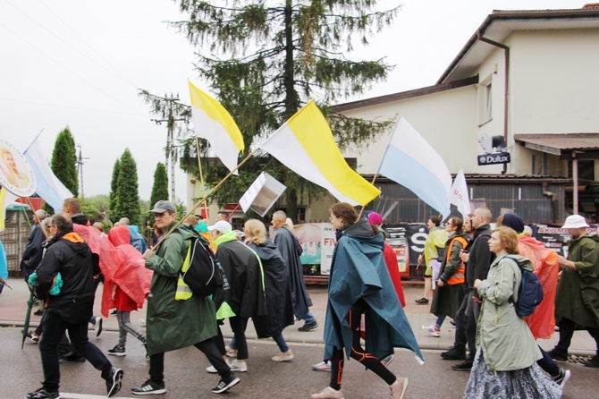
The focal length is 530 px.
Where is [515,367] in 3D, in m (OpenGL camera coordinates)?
(1.85, -1.44, -4.57)

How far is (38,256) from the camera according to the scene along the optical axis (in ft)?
28.2

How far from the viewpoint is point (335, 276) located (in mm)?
4930

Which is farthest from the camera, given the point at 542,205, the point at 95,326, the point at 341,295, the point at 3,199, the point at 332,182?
the point at 542,205

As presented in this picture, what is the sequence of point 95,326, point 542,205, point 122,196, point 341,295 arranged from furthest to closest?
point 122,196
point 542,205
point 95,326
point 341,295

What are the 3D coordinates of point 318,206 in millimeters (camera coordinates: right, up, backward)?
(605, -211, -16797)

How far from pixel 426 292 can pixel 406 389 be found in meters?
5.19

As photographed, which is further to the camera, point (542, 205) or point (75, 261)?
point (542, 205)

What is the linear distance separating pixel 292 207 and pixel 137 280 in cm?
845

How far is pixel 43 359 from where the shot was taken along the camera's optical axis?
5.00 meters

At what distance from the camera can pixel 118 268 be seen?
674 centimetres

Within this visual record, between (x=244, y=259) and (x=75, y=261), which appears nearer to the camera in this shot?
(x=75, y=261)

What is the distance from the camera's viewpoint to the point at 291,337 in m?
7.86

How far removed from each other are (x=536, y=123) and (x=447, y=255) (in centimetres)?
1023

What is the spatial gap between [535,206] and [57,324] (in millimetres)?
11634

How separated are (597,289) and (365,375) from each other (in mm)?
2979

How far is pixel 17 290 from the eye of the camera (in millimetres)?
12992

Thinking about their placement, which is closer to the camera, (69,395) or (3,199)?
(69,395)

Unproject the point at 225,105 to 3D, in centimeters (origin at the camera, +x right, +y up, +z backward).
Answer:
(-178, 228, -1288)

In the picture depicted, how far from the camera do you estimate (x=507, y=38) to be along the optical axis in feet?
52.6

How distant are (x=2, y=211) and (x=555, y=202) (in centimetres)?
1220

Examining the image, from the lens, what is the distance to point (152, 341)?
5.00m

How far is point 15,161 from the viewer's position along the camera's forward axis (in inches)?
263
